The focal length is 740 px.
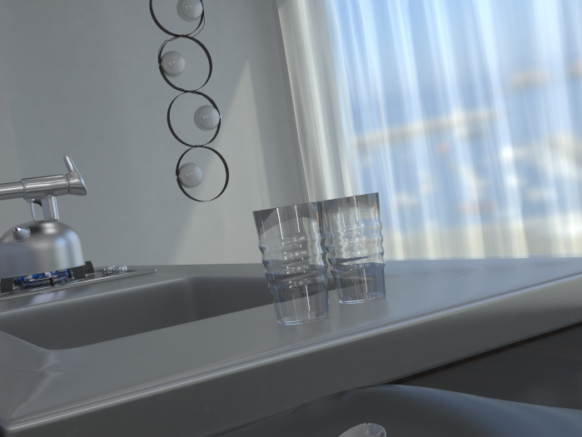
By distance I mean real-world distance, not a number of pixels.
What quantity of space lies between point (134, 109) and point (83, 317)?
3672 millimetres

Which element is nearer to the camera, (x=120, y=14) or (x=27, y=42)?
(x=27, y=42)

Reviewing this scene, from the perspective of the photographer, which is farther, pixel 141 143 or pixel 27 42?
pixel 141 143

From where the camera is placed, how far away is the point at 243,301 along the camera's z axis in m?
1.45

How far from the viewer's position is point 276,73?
562 centimetres

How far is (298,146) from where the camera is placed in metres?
5.48

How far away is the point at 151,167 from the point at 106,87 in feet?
2.00

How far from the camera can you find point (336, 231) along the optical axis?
81cm

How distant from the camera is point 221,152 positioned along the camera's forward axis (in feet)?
17.5

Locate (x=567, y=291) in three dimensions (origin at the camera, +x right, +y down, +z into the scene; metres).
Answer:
(0.30, 0.08, 0.81)

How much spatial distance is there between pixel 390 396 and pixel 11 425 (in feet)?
0.87

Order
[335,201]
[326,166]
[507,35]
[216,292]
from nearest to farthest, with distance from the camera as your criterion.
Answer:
[335,201]
[216,292]
[507,35]
[326,166]

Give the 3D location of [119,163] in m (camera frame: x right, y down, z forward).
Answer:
(-1.15, -0.37, 4.94)

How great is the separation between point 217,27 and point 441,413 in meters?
5.22

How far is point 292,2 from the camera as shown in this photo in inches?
208

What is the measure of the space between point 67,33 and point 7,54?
41cm

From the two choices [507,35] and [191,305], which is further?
[507,35]

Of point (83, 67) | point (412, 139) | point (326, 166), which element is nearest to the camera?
point (412, 139)

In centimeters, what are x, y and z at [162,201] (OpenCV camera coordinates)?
(-89, -12, 509)

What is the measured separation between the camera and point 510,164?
3.73 metres

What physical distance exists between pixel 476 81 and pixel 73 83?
257 centimetres

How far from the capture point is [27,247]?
1811 millimetres

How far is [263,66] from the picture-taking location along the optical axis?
556 cm
